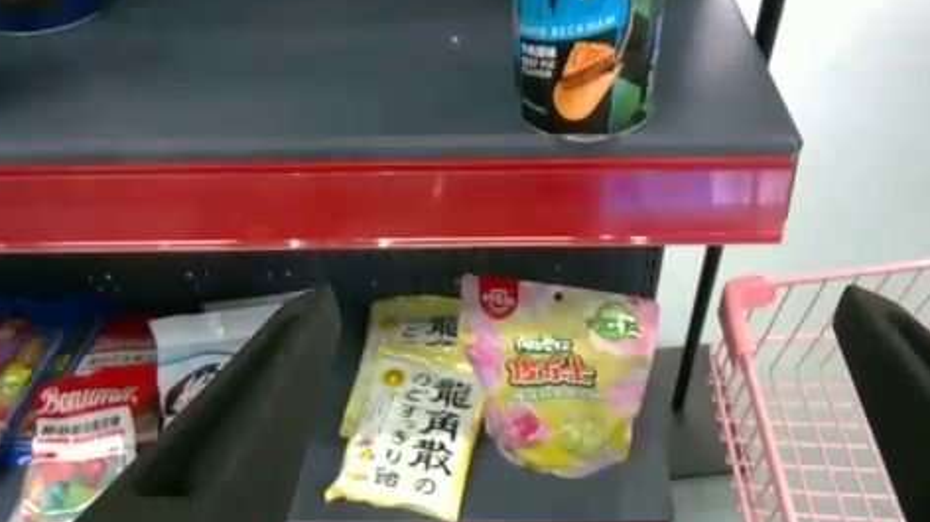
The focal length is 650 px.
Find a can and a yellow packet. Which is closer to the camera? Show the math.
Can: pixel (590, 16), depth ≈ 24.2 cm
Yellow packet: pixel (410, 446), depth ≈ 63.7 cm
Compare the depths: 24.2 < 63.7
Answer: can
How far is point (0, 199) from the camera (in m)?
0.293
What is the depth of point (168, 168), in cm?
28.8
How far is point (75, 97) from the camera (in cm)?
32.5
